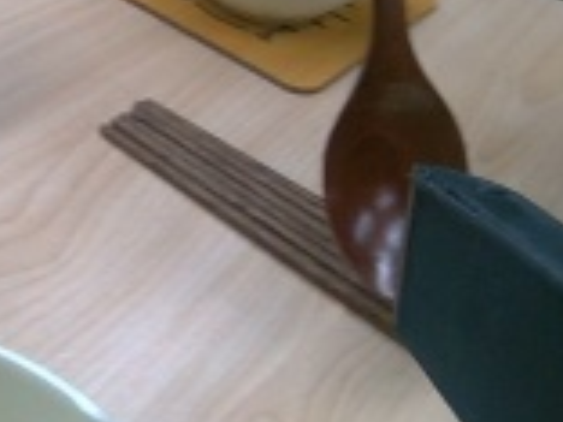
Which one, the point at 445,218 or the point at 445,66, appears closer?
the point at 445,218

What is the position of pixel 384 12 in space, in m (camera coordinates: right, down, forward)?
(0.028, -0.056, 0.230)

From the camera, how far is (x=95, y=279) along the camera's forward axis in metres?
0.273

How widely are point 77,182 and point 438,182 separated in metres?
0.227

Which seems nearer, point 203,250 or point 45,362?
point 45,362

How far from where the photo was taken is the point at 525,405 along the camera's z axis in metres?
0.085

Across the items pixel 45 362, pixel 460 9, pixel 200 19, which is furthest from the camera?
pixel 460 9

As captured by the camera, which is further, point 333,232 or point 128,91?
point 128,91

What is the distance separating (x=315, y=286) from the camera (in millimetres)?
296

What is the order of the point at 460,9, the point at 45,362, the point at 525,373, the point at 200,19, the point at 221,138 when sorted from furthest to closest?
the point at 460,9, the point at 200,19, the point at 221,138, the point at 45,362, the point at 525,373

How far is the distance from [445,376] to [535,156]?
0.301m

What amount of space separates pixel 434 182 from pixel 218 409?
0.167m

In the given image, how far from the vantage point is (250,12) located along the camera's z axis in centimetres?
39.8

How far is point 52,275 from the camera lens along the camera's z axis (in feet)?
0.883

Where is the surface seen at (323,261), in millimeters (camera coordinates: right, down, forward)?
(13, 18, 300)

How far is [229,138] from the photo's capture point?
13.53 inches

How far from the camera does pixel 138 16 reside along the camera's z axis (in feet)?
1.310

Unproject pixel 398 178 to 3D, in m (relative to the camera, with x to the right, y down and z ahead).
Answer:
(0.032, -0.010, 0.242)

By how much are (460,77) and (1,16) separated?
23.2cm

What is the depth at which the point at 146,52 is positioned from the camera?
1.239 ft

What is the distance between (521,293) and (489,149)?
303 mm

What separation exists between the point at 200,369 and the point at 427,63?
228mm

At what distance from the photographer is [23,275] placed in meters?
0.266
